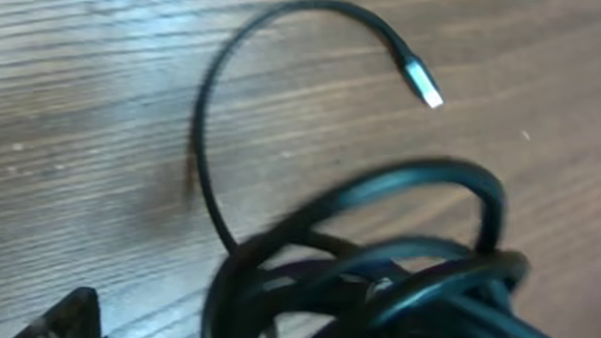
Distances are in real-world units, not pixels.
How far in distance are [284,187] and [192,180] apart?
0.050 metres

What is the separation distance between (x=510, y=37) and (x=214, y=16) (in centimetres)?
18.0

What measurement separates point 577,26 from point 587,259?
0.154 metres

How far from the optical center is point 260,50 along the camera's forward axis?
25.4 centimetres

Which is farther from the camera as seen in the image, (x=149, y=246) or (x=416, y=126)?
(x=416, y=126)

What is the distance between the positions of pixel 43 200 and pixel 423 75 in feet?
0.677

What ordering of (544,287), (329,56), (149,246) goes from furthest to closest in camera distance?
(544,287) → (329,56) → (149,246)

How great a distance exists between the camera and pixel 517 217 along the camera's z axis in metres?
0.342

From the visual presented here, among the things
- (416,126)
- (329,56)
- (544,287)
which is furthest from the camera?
(544,287)

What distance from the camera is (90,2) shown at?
0.714 feet

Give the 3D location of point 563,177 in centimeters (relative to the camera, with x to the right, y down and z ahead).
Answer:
(16.6, 0.5, 35.2)

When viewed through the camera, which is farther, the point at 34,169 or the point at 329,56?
the point at 329,56

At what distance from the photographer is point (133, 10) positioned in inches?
8.90

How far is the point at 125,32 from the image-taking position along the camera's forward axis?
0.743 ft

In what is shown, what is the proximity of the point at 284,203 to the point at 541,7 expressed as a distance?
7.69 inches

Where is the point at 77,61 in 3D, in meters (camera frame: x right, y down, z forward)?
(-0.100, -0.048, 0.220)

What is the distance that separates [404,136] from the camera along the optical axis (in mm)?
297

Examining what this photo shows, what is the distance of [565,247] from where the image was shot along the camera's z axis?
1.192 ft

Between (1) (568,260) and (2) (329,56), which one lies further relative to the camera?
(1) (568,260)

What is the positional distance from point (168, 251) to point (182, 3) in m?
0.120

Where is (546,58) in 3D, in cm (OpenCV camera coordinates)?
(14.8, -6.8, 32.8)

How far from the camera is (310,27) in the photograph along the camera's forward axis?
26.3 cm

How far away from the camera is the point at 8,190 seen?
0.218 meters
